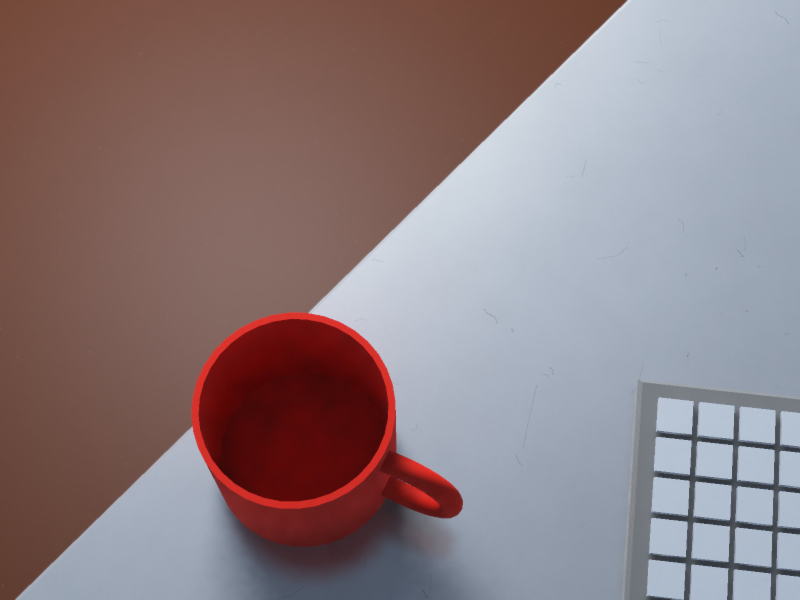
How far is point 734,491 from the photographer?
66.7 cm

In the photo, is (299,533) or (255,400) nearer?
(299,533)

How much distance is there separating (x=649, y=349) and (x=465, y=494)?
115 mm

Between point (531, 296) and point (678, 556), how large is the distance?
145mm

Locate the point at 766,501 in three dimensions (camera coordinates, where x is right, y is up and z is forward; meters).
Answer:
(0.166, -0.091, 0.662)

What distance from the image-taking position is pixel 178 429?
1.469m

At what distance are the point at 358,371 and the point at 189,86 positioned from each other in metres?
1.002

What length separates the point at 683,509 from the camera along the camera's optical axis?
2.168 ft

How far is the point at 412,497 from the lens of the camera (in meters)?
0.655

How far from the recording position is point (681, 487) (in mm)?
664

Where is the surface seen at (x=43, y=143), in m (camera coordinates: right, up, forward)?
(-0.386, 0.169, 1.583)

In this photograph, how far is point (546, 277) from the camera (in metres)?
0.719

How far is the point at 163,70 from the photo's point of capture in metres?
1.614

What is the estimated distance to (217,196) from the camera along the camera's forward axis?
5.118 ft

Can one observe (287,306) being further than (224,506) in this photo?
Yes

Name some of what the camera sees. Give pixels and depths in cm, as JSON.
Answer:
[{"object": "mug", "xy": [307, 432], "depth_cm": 68.8}]

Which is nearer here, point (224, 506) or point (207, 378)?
point (207, 378)

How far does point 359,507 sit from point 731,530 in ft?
0.556
